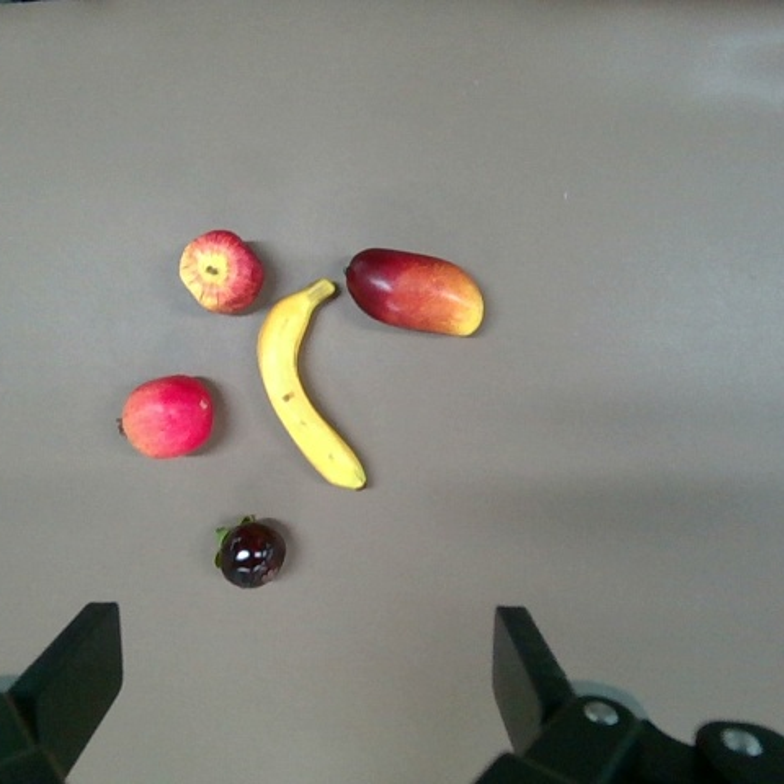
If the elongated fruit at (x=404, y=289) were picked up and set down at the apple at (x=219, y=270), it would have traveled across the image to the left.
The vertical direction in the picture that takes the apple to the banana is down.
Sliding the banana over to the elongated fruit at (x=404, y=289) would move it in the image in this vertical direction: up.
